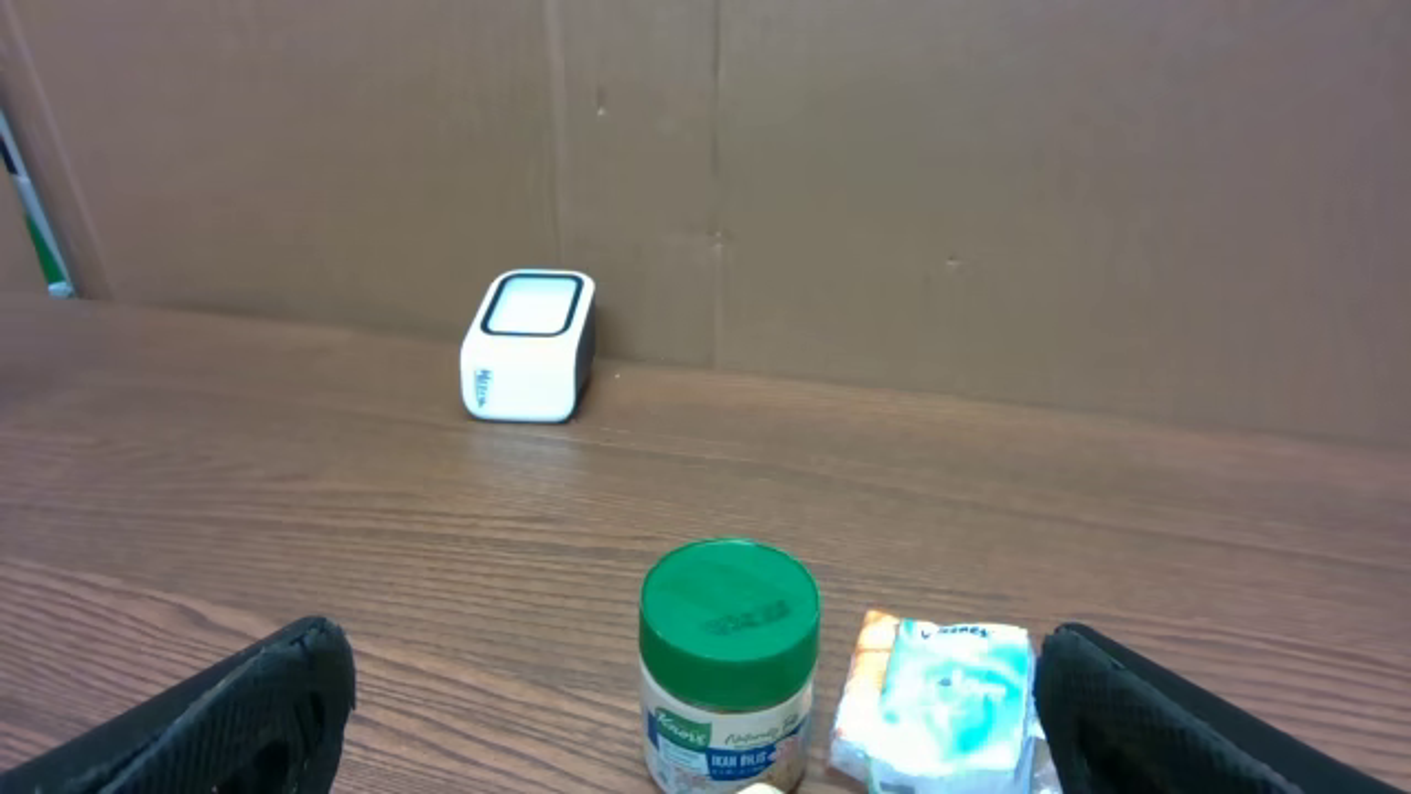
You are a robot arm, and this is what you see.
> How wide is the green lid near column 733, row 607 from the gripper's point of view? Round it.
Roughly 0.06m.
> What is the distance between the green lid near column 733, row 607 and the white barcode scanner near column 525, row 349, measured point to point? Round it.
Roughly 0.34m.
